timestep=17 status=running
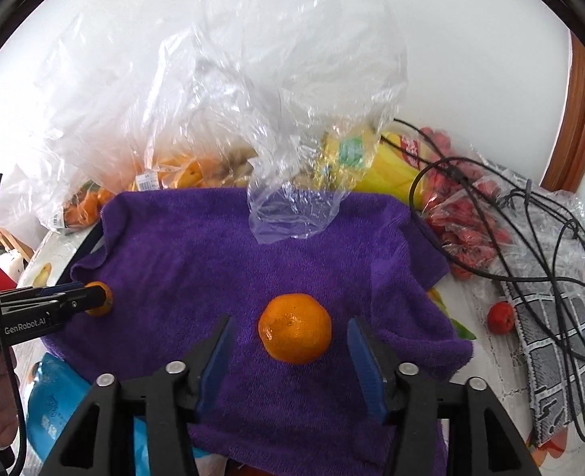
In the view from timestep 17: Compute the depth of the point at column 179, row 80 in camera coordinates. About 16.2cm from the camera.
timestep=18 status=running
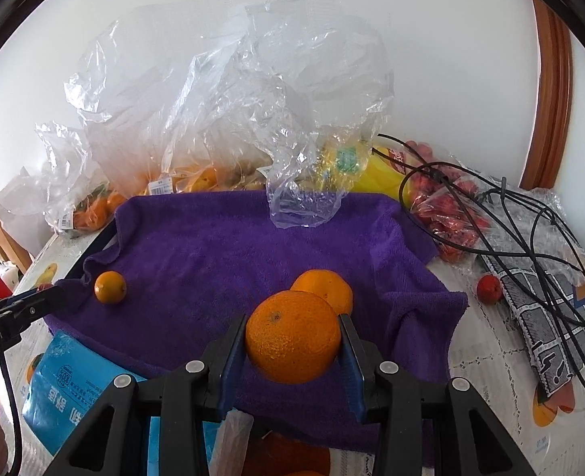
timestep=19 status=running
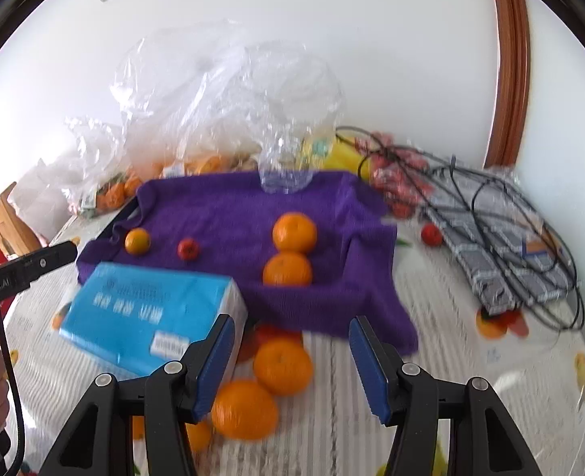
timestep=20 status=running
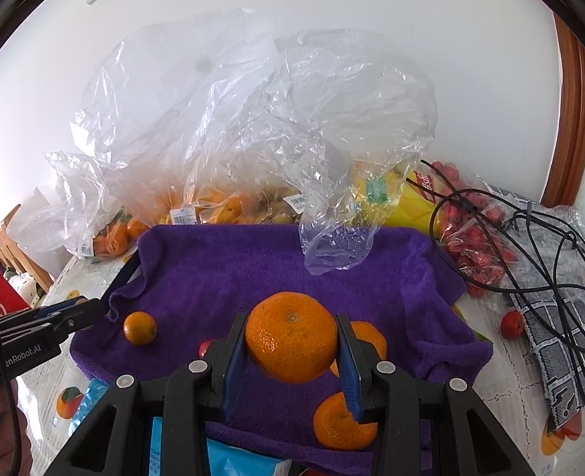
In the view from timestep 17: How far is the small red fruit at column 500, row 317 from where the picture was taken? The camera is 13.5cm from the small red fruit at column 500, row 317.
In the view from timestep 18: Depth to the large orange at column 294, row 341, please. It's roughly 8.5cm from the lens.
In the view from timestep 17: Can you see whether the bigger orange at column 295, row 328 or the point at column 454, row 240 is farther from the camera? The point at column 454, row 240 is further away.
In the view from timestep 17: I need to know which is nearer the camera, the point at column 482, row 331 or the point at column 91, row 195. That would be the point at column 482, row 331.
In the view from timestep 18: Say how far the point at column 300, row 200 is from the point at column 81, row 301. About 25.4cm.
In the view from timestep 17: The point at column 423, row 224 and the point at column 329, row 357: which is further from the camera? The point at column 423, row 224 is further away.
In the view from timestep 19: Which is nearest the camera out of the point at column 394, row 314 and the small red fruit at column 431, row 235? The point at column 394, row 314, by the look of it.
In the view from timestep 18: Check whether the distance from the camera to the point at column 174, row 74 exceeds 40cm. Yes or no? No
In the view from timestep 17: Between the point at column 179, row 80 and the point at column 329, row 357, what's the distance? My estimate is 24.3cm.
